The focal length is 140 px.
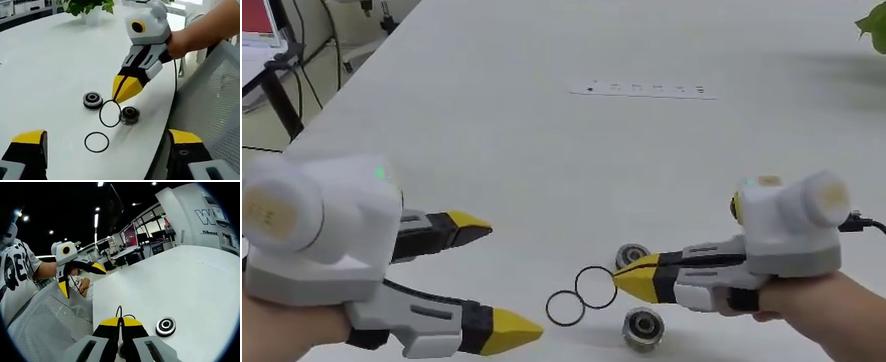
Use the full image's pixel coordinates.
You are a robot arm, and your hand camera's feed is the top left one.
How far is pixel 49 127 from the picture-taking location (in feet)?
0.846

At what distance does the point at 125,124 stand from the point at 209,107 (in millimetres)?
173

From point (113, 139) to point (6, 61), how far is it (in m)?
0.511

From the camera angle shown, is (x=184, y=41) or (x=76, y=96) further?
(x=76, y=96)

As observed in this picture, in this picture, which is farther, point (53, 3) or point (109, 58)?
point (53, 3)

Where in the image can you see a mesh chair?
(223, 105)

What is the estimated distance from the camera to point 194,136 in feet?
0.318

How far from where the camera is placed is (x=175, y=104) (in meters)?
0.376

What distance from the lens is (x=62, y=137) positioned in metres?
0.247

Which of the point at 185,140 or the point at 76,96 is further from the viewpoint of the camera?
the point at 76,96

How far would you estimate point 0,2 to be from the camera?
1271 millimetres

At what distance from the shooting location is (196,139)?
0.305ft

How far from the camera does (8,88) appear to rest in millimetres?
325

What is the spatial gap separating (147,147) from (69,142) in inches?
5.59

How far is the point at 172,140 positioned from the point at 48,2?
123.22 inches

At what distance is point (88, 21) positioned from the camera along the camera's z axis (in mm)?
843

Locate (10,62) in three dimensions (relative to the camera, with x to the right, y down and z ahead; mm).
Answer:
(-425, -90, 429)

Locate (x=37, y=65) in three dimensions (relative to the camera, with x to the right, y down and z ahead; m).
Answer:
(-0.282, -0.075, 0.426)
